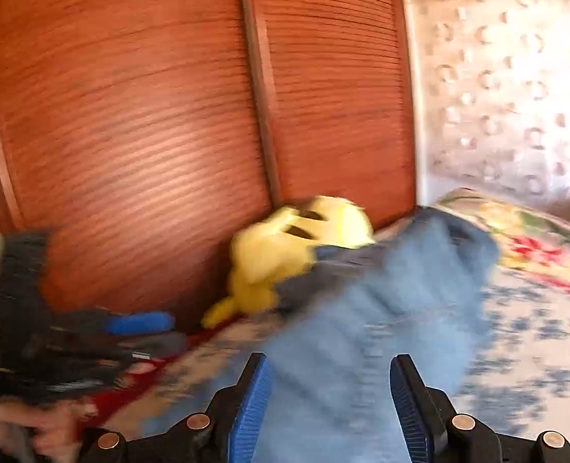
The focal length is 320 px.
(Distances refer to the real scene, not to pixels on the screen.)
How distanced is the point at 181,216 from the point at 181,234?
4.8 cm

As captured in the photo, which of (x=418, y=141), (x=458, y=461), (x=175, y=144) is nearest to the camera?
(x=458, y=461)

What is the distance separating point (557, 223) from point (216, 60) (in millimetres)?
1373

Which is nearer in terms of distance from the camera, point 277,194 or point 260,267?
point 260,267

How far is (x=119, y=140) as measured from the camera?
0.683 metres

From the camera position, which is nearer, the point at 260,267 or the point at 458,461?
the point at 458,461

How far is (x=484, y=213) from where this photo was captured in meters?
1.120

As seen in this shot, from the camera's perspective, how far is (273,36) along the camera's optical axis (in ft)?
2.677

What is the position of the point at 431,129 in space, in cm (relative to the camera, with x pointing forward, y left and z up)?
(206.4, -100.6, 76.9)

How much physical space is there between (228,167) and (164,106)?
0.832ft

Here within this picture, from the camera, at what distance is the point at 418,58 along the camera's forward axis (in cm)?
190.0

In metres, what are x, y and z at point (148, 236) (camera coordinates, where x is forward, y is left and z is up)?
(0.775, 0.351, -0.002)

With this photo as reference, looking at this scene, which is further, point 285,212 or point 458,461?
point 285,212

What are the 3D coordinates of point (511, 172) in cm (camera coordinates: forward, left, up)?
(166.8, -140.9, 44.2)

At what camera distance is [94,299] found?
711 mm

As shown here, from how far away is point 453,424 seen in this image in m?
0.065

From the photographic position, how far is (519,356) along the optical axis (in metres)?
0.260

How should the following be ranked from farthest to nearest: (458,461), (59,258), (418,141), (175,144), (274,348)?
(418,141), (175,144), (59,258), (274,348), (458,461)

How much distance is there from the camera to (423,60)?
187.4cm

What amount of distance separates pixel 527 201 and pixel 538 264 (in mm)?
1154

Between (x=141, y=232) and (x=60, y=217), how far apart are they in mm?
224

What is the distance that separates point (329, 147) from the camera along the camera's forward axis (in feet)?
3.390

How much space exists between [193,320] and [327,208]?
0.501 meters
